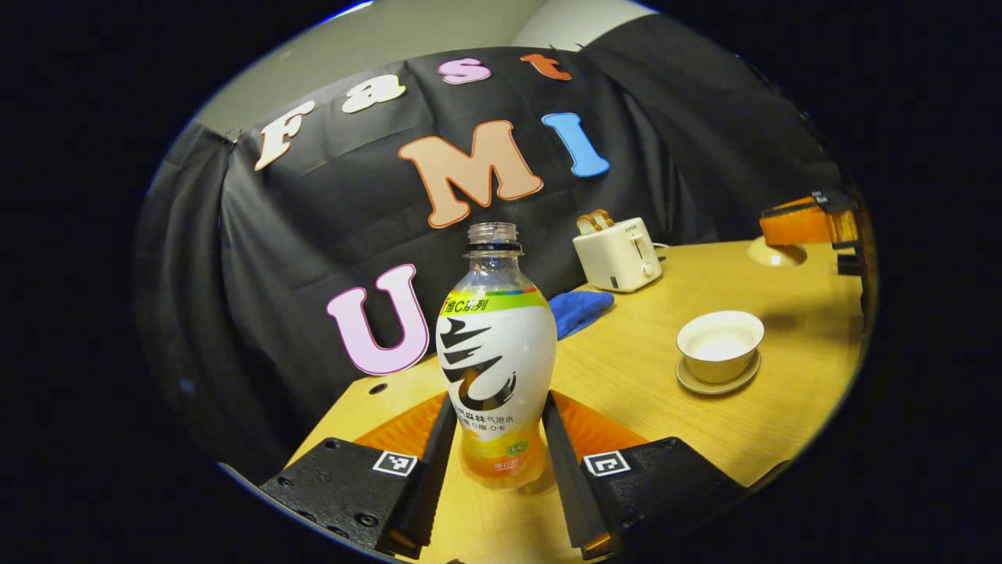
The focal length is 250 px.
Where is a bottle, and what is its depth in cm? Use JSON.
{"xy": [495, 327], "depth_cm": 9.6}
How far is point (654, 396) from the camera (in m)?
0.184
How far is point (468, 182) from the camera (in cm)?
61.0
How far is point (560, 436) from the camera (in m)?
0.087
